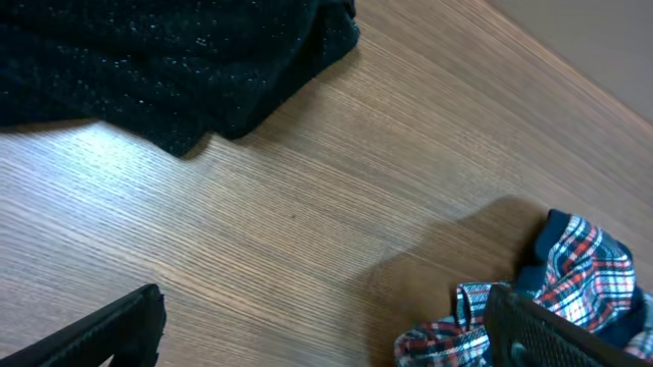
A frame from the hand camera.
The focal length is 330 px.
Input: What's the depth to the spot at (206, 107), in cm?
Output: 21.9
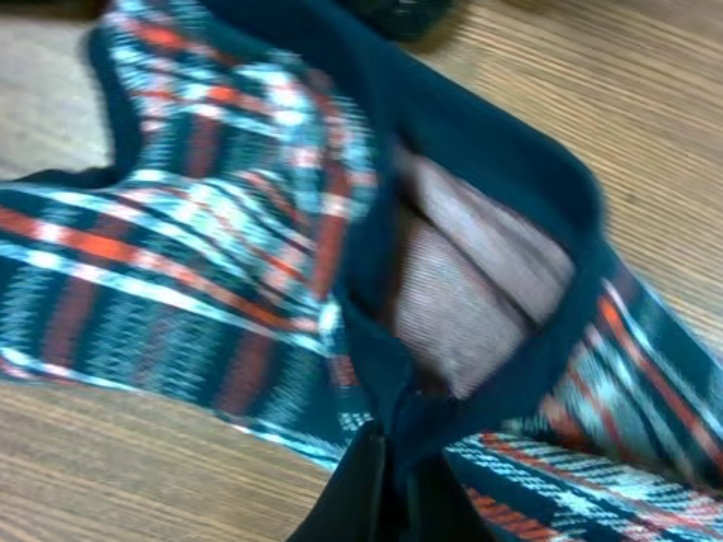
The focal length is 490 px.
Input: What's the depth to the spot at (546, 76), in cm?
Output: 17.2
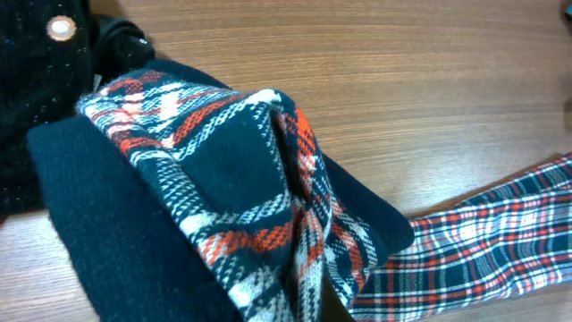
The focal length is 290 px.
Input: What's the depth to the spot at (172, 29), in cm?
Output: 33.6
